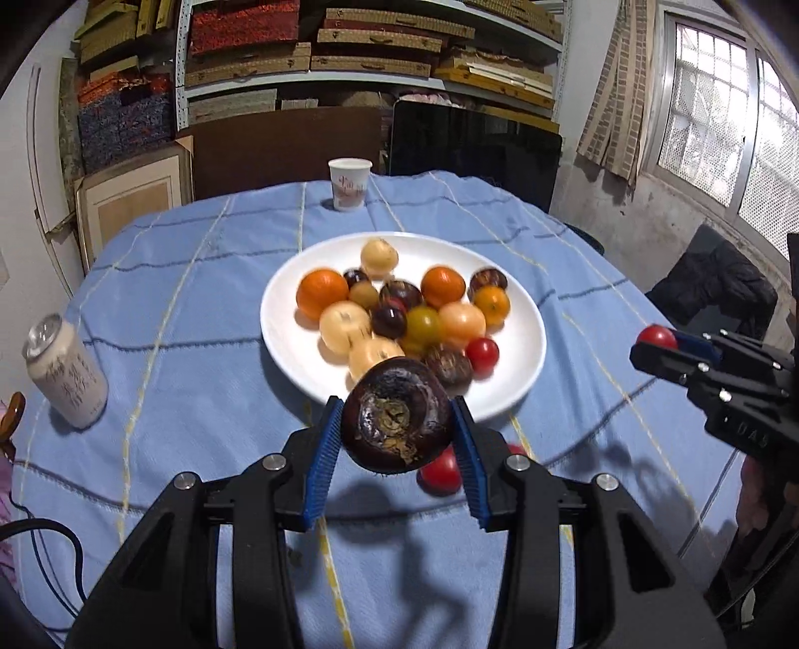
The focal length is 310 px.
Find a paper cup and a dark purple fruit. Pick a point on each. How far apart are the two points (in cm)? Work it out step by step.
Paper cup: at (350, 184), depth ≈ 45.7 cm
Dark purple fruit: at (396, 422), depth ≈ 10.6 cm
Offset across the image ≈ 27.7 cm
Depth offset = 45.7 − 10.6 = 35.1 cm
Straight-line distance = √(offset across the image² + depth offset²) = √(27.7² + 35.1²) = 44.7 cm
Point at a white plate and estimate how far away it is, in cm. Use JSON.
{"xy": [284, 349], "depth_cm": 22.2}
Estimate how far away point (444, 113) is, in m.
1.087
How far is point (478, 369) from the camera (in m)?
0.238
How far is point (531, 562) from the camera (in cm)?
4.2
